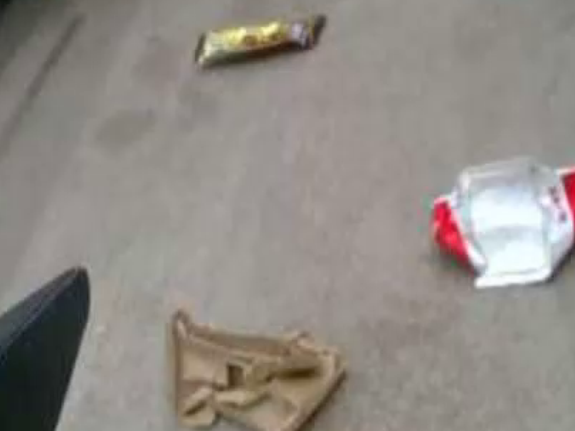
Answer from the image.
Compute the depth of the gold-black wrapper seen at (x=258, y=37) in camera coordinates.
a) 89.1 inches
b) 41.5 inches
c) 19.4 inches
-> b)
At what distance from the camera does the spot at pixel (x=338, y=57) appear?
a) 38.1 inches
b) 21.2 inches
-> a)
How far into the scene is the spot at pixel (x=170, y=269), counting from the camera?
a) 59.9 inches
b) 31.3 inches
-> b)
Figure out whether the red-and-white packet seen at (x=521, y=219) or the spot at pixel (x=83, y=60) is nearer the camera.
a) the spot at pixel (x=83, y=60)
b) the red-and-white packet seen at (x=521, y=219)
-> b)
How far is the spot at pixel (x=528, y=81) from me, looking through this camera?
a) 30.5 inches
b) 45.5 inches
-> a)
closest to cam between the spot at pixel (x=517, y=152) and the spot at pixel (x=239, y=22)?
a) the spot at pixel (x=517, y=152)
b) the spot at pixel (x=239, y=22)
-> a)
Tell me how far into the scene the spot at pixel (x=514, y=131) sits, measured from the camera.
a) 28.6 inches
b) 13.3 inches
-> a)
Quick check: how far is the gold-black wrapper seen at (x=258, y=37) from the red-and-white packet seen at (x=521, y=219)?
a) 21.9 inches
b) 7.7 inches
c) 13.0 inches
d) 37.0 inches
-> a)
